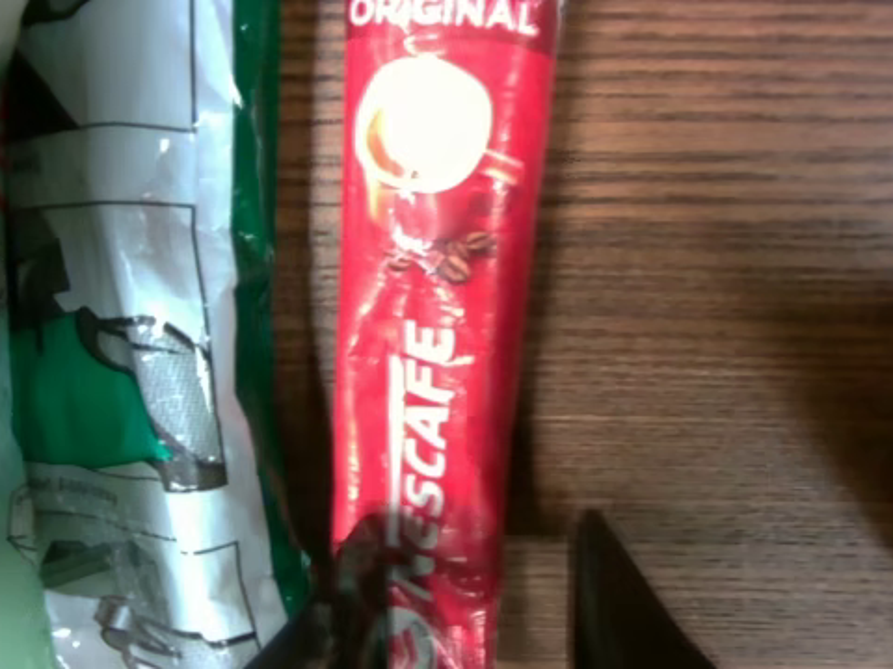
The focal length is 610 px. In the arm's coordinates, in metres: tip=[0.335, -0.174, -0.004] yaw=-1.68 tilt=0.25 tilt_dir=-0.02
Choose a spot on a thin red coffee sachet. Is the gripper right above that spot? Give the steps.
Thin red coffee sachet: pixel (449, 67)
Going straight down, the gripper lands at: (491, 549)
Offset right in the picture ≈ -0.006 m
Offset up in the picture ≈ 0.070 m
Picture right, in the arm's axes = (cos(yaw), sin(yaw)) = (cos(-1.68), sin(-1.68)) = (-0.109, -0.994)
Picture up, in the arm's axes = (-sin(yaw), cos(yaw)) = (0.994, -0.109)
Move = offset right × picture right + offset up × picture up = -0.006 × (-0.109, -0.994) + 0.070 × (0.994, -0.109) = (0.070, -0.002) m
Goal = tip + move = (0.335, -0.174) + (0.070, -0.002) = (0.405, -0.176) m
Distance to move = √(0.070² + (-0.002)²) = 0.070 m
Lined up (within 0.02 m)? 0.070 ≥ 0.02, so no
